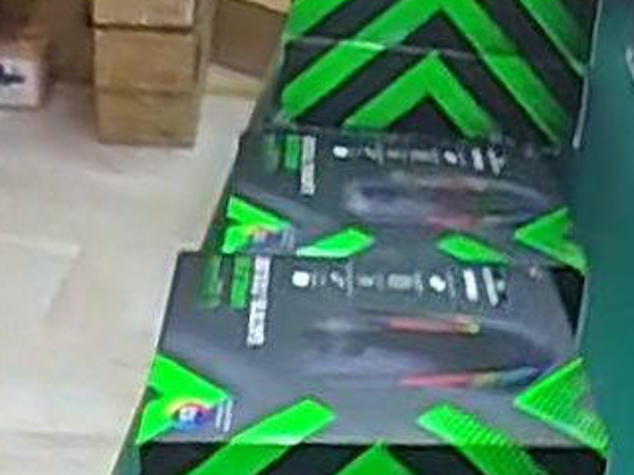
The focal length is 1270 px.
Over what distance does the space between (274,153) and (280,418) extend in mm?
268

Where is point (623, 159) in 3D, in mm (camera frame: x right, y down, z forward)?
(237, -61, 967)

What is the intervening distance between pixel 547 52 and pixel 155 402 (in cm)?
36.6

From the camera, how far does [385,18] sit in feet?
2.45

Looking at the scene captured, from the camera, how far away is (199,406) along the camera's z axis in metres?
0.51

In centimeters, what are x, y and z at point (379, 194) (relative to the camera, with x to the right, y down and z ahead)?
(3.5, -2.4, 71.1)

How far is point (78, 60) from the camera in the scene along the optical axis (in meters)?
2.56

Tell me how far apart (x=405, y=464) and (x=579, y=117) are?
32.7 cm

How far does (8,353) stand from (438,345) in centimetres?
144.9

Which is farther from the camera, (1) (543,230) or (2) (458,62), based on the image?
(2) (458,62)

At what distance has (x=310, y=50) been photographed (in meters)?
0.76

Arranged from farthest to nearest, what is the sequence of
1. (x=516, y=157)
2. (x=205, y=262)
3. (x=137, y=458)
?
(x=516, y=157) > (x=205, y=262) > (x=137, y=458)

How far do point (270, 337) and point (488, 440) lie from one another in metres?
0.12

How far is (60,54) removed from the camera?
8.469 ft

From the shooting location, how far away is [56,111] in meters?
2.59

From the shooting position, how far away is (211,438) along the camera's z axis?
49.4cm

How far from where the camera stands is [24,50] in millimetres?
2608

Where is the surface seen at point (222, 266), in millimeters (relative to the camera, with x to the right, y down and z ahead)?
(-43, 14, 616)

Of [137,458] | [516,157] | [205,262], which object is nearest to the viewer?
[137,458]

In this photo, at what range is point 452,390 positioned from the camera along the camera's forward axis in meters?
0.52

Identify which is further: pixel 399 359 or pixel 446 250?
pixel 446 250

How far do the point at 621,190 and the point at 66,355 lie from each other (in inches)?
46.55

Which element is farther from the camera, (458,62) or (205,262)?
(458,62)
